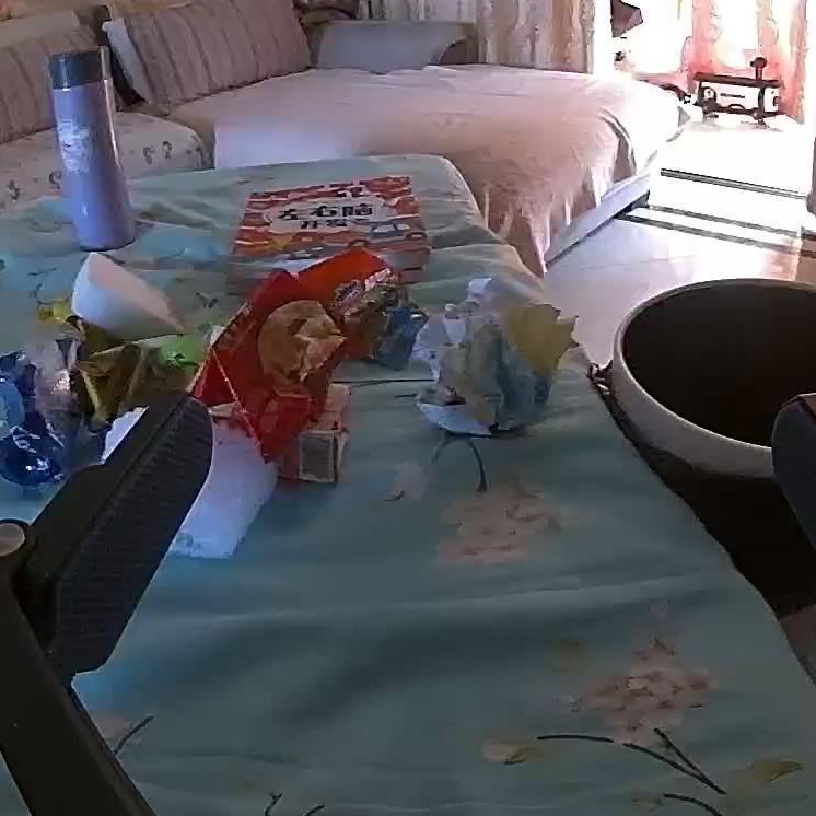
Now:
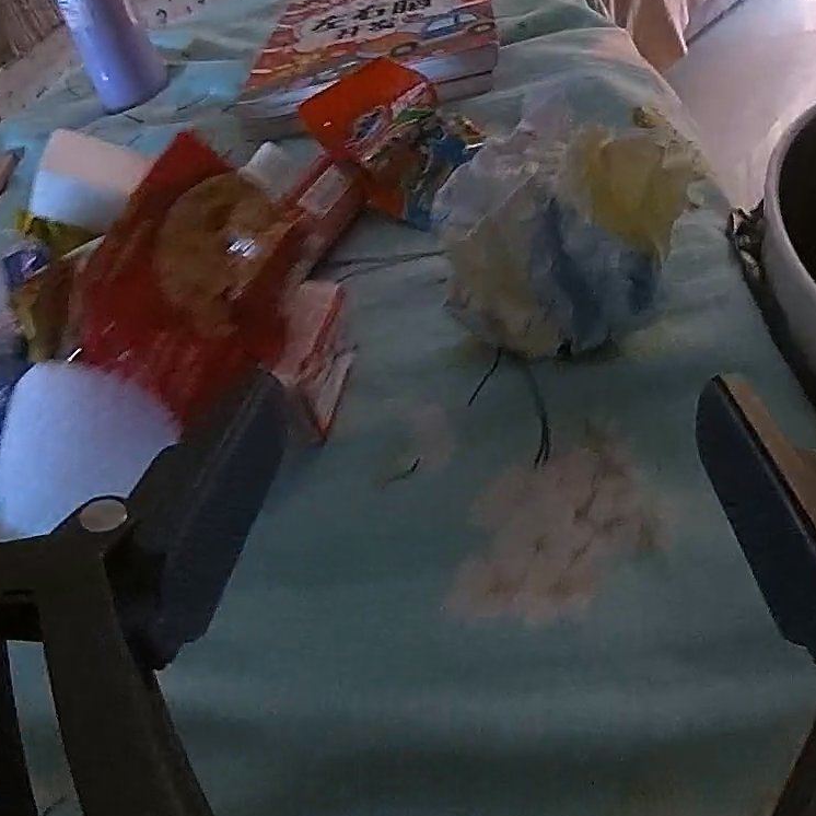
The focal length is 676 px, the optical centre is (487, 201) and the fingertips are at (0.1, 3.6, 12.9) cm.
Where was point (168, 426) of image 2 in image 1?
[258, 451]
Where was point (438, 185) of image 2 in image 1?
[394, 337]
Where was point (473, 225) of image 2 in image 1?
[443, 350]
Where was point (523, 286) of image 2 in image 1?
[479, 382]
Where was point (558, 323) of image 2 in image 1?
[496, 406]
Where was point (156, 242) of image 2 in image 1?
[259, 334]
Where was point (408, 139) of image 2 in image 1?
[377, 305]
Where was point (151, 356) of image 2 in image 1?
[249, 403]
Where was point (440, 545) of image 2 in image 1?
[425, 533]
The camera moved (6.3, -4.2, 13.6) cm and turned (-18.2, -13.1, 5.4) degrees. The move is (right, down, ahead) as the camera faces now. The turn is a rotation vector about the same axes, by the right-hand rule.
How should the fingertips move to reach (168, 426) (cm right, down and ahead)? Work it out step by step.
In image 1: (258, 451)
Lens distortion: significant, but it mostly cancels in the depth
Without the rotation = (258, 451) rotated by (18.2, 13.1, -5.4) degrees = (442, 231)
Shift in x = 442 - 168 = 274 px
Pixels from centre = 442 - 487 = -45 px
Depth = (focal length * move right - pixels from centre * move ahead) / shift = (676 * 6.3 - (-45) * 13.6) / 274 = (4258.8 - (-612)) / 274 = 4870.8 / 274 = 17.8 cm
Right of the camera ≈ -9.5 cm
Down from the camera ≈ 6.7 cm
From the fingertips = (right, down, depth) - fingertips = (-9.5, 6.7, 17.8) - (0.1, 3.6, 12.9) = (-9.6, 3.1, 4.9) cm
If I closed now, would that point be between the fingertips? no
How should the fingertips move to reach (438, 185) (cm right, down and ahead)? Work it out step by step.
In image 1: (394, 337)
Lens distortion: small
Without the rotation = (394, 337) rotated by (18.2, 13.1, -5.4) degrees = (553, 120)
Shift in x = 553 - 438 = 115 px
Pixels from centre = 553 - 487 = 66 px
Depth = (focal length * move right - pixels from centre * move ahead) / shift = (676 * 6.3 - 66 * 13.6) / 115 = (4258.8 - 897.6) / 115 = 3361.2 / 115 = 29.2 cm
Right of the camera = (x - centre x) * depth / focal length = (438 - 487) * 29.2 / 676 = -2.1 cm
Down from the camera = (y - centre y) * depth / focal length = (185 - 201) * 29.2 / 676 = -0.7 cm
From the fingertips = (right, down, depth) - fingertips = (-2.1, -0.7, 29.2) - (0.1, 3.6, 12.9) = (-2.2, -4.3, 16.3) cm
If I closed now, would that point be between the fingertips? no
